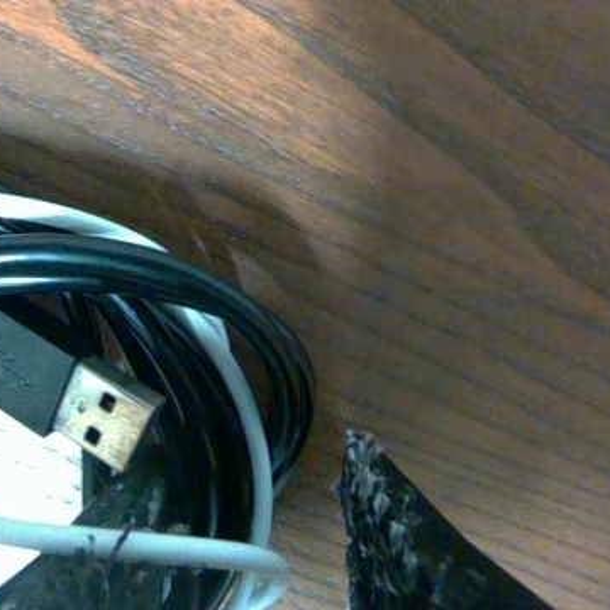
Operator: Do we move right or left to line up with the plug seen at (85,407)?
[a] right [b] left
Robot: [b] left
